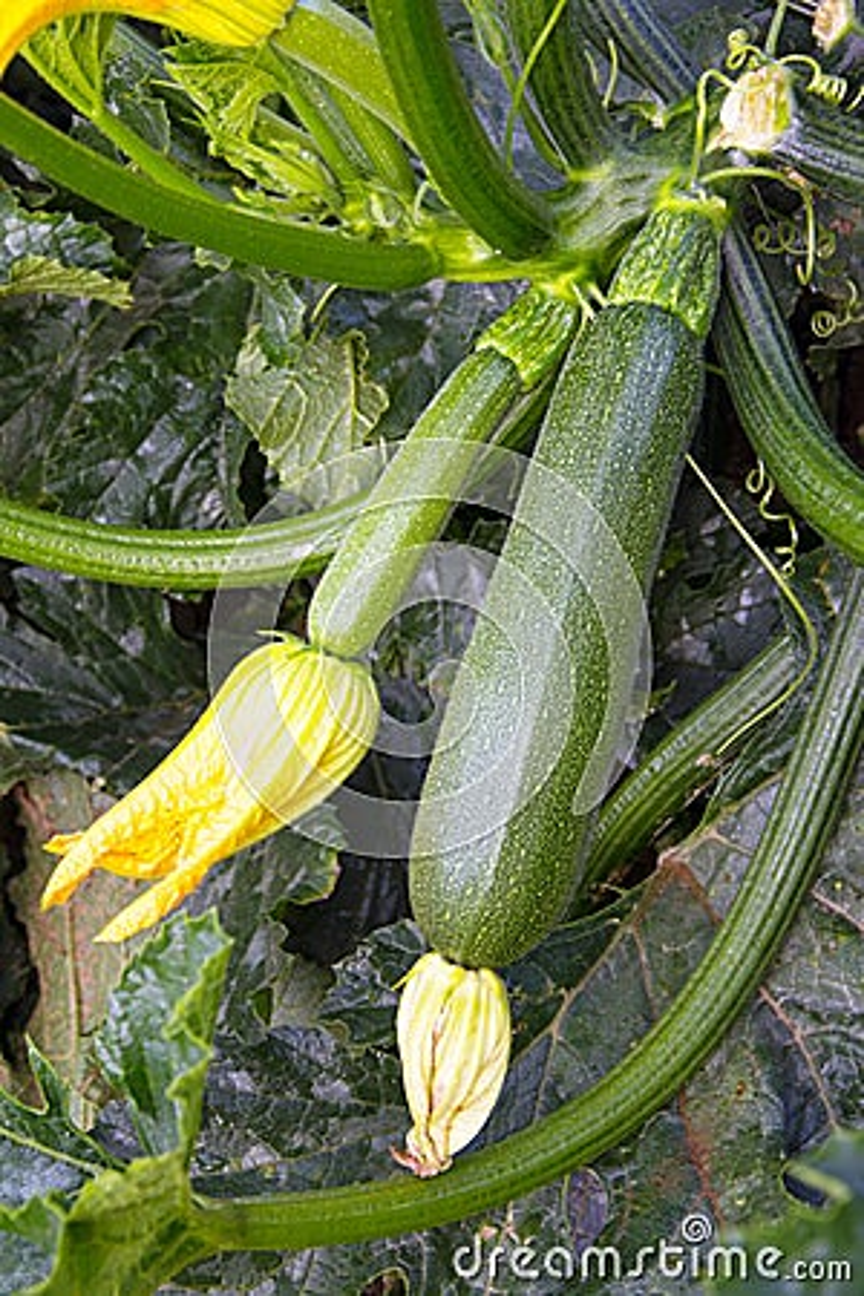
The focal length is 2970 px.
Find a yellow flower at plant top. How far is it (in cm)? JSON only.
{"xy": [228, 779], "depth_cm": 74.8}
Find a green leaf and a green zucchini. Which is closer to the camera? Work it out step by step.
Green leaf: pixel (165, 1029), depth ≈ 68.5 cm
Green zucchini: pixel (565, 609), depth ≈ 76.4 cm
Compare the depths: 68.5 < 76.4
Closer: green leaf
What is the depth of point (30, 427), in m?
1.01
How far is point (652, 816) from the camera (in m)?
0.87
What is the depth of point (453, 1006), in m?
0.77
